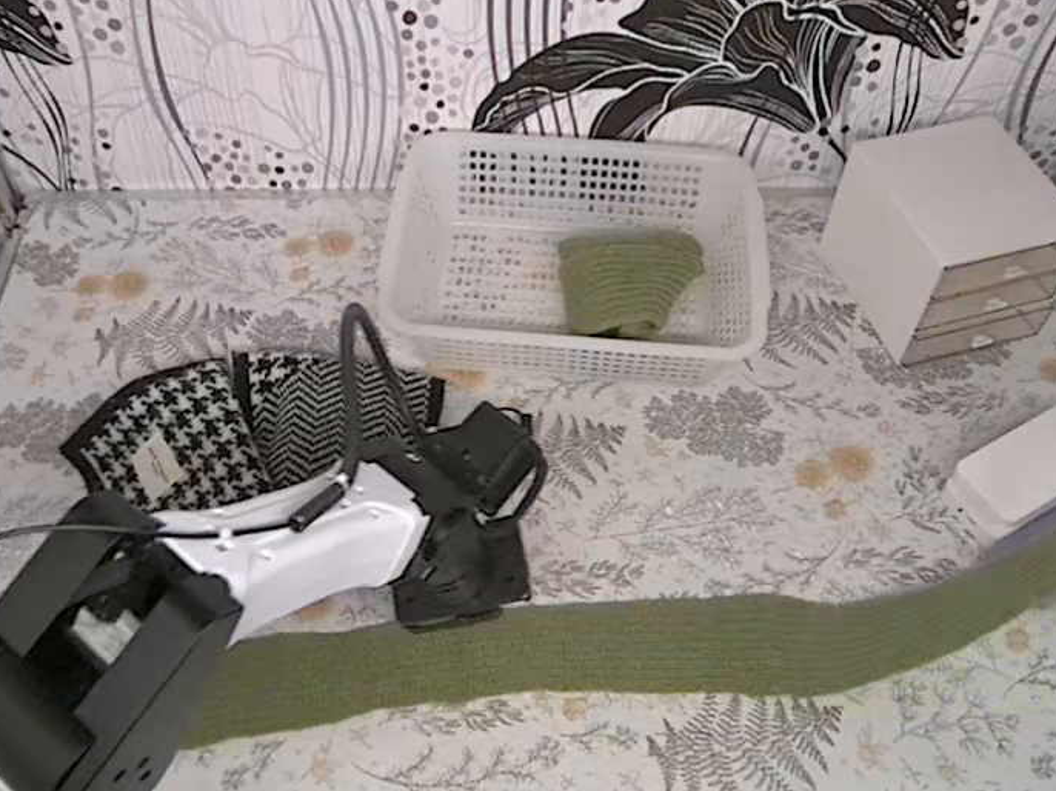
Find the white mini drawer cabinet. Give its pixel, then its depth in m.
(947, 236), 1.010 m
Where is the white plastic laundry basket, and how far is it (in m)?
(504, 253), 1.178 m
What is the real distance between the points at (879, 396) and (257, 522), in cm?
70.8
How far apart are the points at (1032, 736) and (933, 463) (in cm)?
24.2
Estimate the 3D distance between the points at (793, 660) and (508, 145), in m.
0.612
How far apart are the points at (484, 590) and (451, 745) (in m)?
0.144
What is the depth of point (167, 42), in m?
1.118
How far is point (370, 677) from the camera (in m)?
0.890
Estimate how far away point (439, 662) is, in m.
0.894
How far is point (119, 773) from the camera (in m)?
0.485
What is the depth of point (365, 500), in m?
0.624
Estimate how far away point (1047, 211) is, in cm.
104.2
